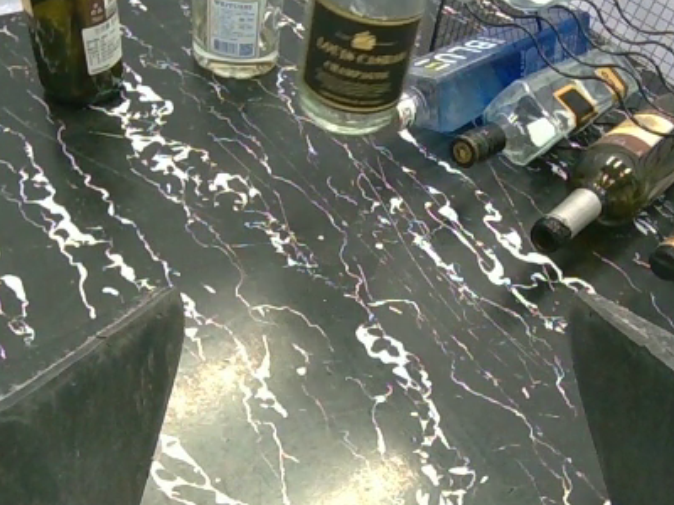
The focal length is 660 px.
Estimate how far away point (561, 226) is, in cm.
51.3
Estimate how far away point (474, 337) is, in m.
0.51
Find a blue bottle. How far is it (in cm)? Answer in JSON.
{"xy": [454, 81], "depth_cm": 60.9}
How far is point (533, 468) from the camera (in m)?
0.44
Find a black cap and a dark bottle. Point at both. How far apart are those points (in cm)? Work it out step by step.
Black cap: at (476, 145), depth ≈ 55.7 cm
Dark bottle: at (649, 152), depth ≈ 57.9 cm
Offset across the image ≈ 15.6 cm
Depth offset = 57.9 - 55.7 = 2.2 cm
Distance = sqrt(offset across the image^2 + depth offset^2) = sqrt(15.6^2 + 2.2^2) = 15.8 cm
